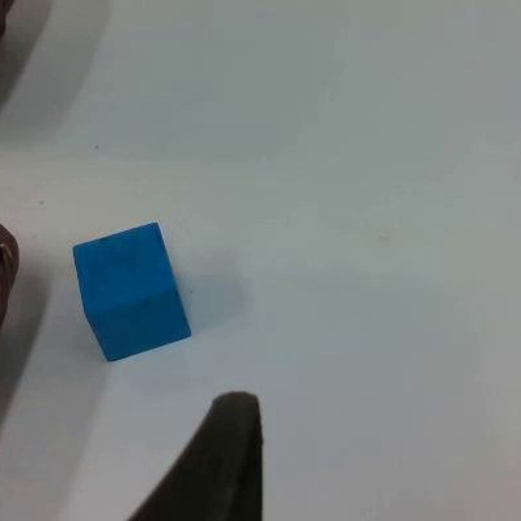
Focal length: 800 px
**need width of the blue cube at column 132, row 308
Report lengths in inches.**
1.9

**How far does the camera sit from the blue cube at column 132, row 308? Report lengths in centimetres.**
41.8

